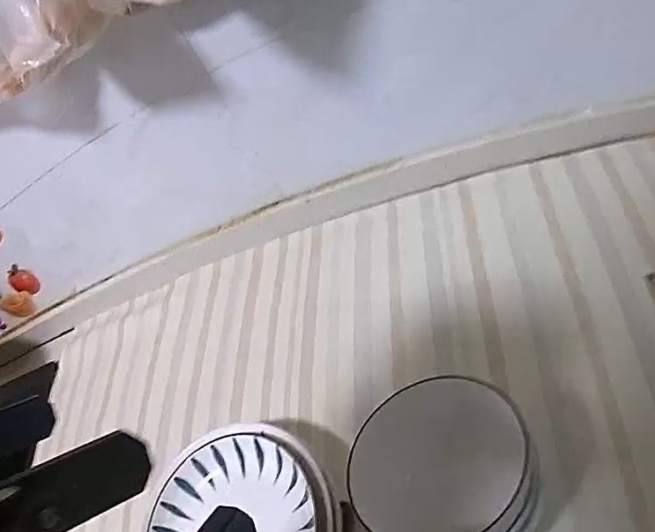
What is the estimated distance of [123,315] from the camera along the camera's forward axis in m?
0.756

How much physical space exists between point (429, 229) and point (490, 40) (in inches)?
8.34

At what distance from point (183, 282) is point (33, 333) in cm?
33.9

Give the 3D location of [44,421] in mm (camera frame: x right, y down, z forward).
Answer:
(-133, 62, 218)

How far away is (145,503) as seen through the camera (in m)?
0.514

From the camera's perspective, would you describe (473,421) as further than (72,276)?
No

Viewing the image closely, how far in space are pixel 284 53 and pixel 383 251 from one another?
0.777ft

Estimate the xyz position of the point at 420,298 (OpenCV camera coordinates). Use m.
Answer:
(0.090, 0.031, 0.519)

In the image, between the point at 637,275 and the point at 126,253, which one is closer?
the point at 637,275

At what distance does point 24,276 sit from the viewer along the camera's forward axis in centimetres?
75.8

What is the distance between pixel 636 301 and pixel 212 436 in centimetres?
39.3

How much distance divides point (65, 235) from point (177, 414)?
316 millimetres

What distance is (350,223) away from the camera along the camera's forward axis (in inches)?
25.36

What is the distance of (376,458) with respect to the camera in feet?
1.062

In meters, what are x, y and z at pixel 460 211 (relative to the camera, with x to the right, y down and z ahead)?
(0.142, -0.061, 0.578)

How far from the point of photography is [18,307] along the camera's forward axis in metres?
0.808

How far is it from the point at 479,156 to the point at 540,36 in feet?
0.512

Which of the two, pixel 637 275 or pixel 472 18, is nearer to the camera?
pixel 637 275

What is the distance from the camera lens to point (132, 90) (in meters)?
0.552

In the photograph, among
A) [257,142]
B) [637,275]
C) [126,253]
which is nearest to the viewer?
[637,275]

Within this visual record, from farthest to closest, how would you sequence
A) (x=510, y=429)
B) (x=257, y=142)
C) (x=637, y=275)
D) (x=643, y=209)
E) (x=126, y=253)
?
(x=126, y=253)
(x=257, y=142)
(x=643, y=209)
(x=637, y=275)
(x=510, y=429)

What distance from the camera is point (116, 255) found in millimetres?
732

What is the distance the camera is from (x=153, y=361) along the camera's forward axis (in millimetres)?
654
